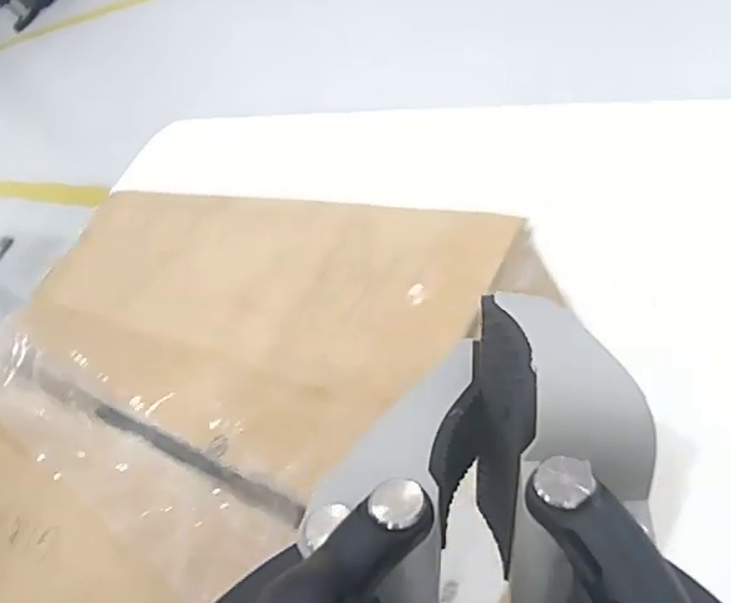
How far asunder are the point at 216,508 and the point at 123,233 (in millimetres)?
214

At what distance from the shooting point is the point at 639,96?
128.4 cm

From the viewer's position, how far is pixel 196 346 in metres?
0.277

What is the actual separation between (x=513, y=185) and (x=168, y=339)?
0.277m

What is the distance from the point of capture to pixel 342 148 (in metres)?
0.616

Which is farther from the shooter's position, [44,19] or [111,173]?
[44,19]

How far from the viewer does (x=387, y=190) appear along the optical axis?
0.542m

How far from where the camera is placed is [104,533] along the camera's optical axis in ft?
0.823

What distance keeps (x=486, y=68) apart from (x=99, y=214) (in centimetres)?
144.6

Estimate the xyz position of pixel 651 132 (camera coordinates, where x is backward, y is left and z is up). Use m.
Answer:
(-0.406, -0.196, 0.120)

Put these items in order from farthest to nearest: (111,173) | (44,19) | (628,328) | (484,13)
(44,19) → (111,173) → (484,13) → (628,328)

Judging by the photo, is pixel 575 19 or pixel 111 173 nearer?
pixel 575 19

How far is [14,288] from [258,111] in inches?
45.46

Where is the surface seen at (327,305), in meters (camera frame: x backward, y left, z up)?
(-0.243, 0.017, -0.003)

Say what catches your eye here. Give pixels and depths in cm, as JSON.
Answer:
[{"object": "box", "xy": [209, 359], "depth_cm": 26.7}]

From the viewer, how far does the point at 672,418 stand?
296 mm

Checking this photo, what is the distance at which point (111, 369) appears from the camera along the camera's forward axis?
0.308m

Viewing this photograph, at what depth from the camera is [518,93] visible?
1527 millimetres
